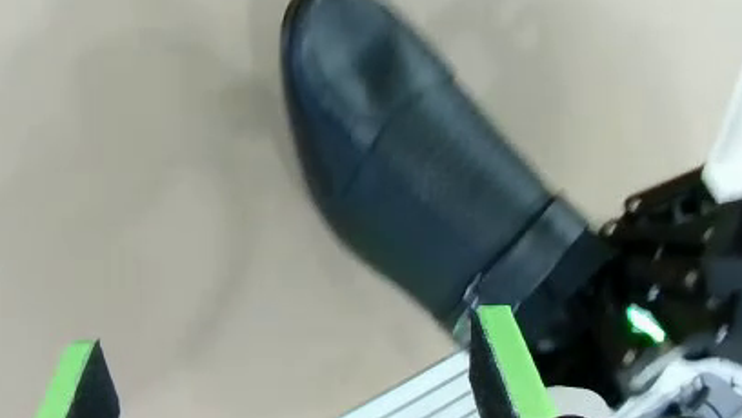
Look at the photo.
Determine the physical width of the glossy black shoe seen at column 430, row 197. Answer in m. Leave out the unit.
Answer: 0.091
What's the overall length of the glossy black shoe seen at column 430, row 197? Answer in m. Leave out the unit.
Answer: 0.196
